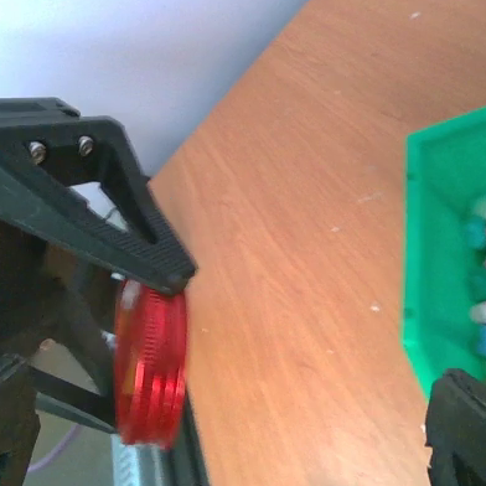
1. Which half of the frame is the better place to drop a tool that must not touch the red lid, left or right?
right
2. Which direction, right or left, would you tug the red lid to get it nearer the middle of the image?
right
